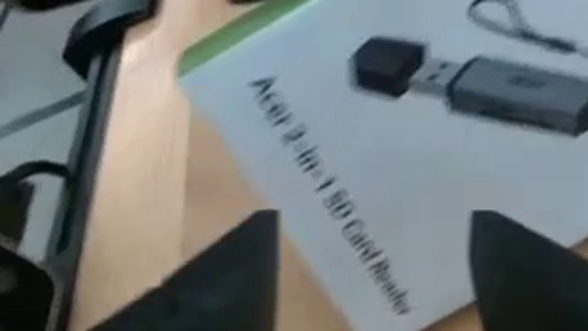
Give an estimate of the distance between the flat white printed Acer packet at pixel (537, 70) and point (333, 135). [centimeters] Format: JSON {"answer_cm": 4.2}
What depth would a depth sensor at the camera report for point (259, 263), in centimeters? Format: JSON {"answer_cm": 8.6}
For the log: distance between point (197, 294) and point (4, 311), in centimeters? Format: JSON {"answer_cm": 14.1}
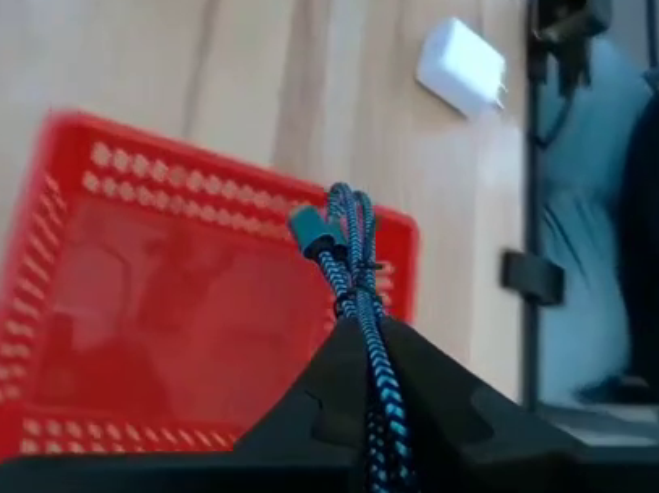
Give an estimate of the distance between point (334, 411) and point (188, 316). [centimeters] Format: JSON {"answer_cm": 17.3}
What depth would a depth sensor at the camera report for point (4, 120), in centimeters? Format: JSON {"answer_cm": 20.3}
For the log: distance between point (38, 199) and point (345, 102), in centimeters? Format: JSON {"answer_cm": 17.8}
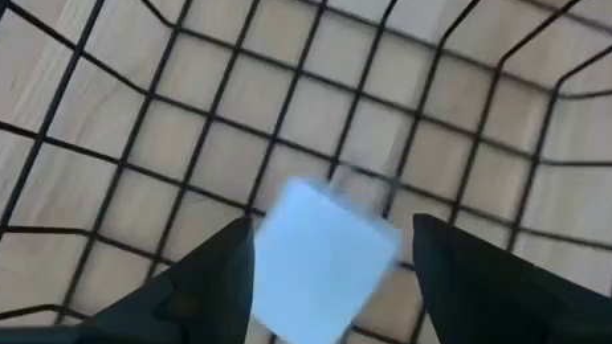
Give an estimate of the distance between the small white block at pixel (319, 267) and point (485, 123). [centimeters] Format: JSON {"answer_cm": 8.9}
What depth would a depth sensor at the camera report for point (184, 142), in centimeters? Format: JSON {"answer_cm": 16.0}
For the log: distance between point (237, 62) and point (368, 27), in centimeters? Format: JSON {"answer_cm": 5.4}
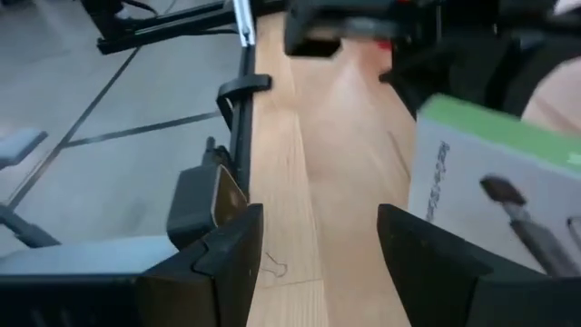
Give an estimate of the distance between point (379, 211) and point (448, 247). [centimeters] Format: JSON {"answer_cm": 3.6}
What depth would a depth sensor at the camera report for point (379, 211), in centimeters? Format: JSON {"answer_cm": 10.6}
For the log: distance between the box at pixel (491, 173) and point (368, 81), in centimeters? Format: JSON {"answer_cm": 20.7}
